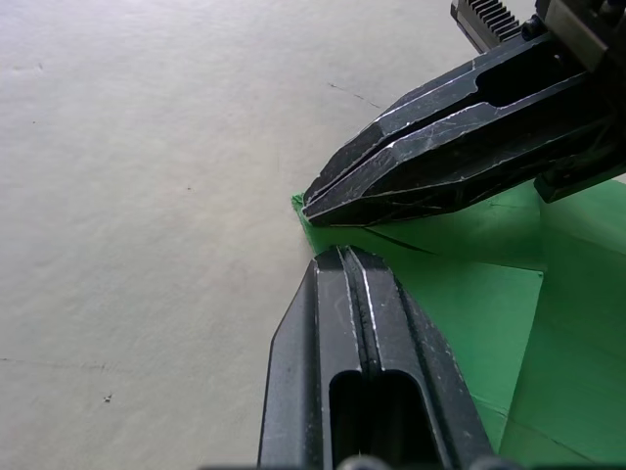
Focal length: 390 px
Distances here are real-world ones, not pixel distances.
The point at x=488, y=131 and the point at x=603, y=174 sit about 5.1 cm from each other.
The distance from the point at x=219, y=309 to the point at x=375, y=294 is 4.4 cm.
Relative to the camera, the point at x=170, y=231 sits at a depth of 10.4 cm.
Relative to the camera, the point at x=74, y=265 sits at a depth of 9.4 cm.
